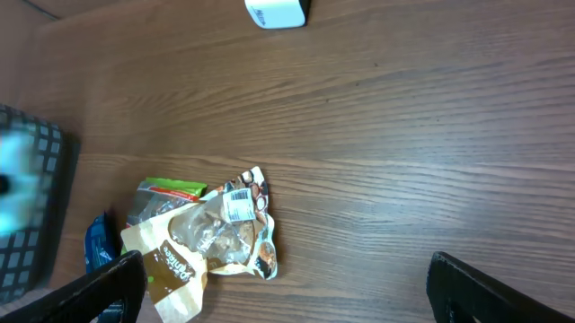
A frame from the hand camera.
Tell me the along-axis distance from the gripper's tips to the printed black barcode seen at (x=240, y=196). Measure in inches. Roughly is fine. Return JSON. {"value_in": 11}
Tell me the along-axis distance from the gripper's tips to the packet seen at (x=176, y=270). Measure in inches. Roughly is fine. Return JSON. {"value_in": 9}
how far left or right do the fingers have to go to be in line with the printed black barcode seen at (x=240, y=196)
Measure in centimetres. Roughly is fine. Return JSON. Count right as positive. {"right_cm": -6}
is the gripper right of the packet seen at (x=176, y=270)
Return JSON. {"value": true}
